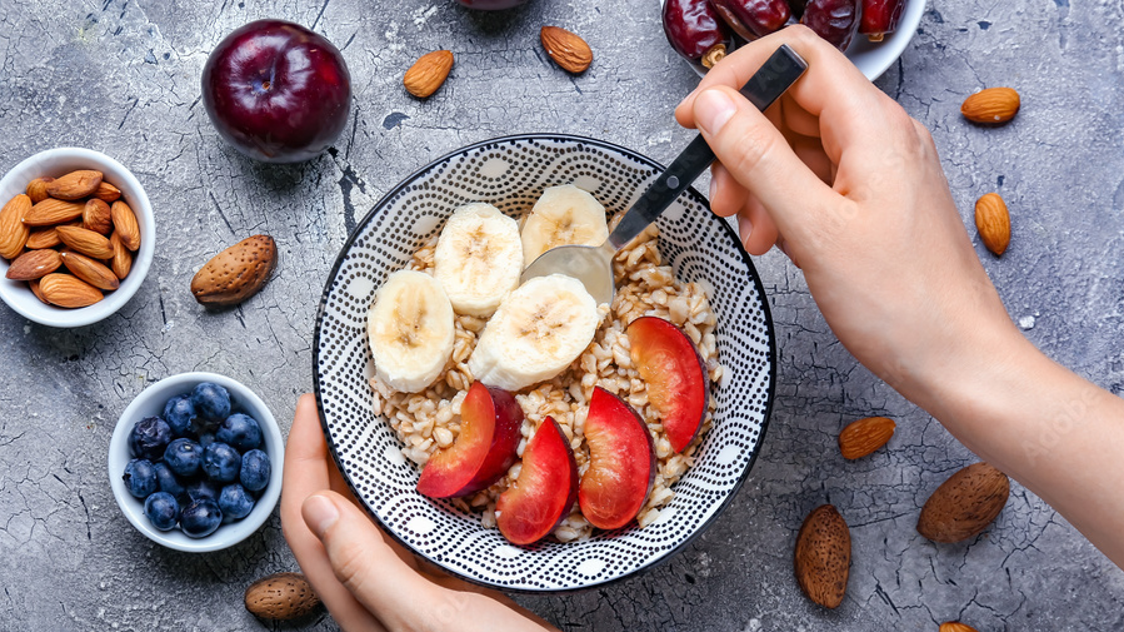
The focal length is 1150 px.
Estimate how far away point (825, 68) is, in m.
0.370
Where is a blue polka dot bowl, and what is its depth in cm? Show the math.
Location: (515, 194)
Edge pixels: (316, 322), (770, 401)
Span in the image = √((770 - 316)² + (401 - 322)²) = 461 px
Actual span ≈ 15.8 cm
Depth = focal length · actual span / span in the image = 1150 · 15.8 / 461 = 39.4 cm
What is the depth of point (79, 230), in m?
0.429
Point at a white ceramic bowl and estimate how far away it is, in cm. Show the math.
Location: (56, 169)
Edge pixels: (40, 323), (91, 150)
Span in the image = √((91 - 40)² + (323 - 150)²) = 180 px
Actual span ≈ 6.8 cm
Depth = focal length · actual span / span in the image = 1150 · 6.8 / 180 = 43.4 cm
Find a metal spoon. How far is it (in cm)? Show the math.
Location: (663, 188)
Edge pixels: (523, 280), (800, 58)
Span in the image = √((800 - 523)² + (280 - 58)²) = 355 px
Actual span ≈ 11.9 cm
Depth = focal length · actual span / span in the image = 1150 · 11.9 / 355 = 38.5 cm
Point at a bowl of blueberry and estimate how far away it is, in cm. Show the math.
Location: (196, 462)
Edge pixels: (195, 372), (198, 551)
Span in the image = √((198 - 195)² + (551 - 372)²) = 179 px
Actual span ≈ 6.7 cm
Depth = focal length · actual span / span in the image = 1150 · 6.7 / 179 = 43.0 cm
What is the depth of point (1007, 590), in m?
0.452
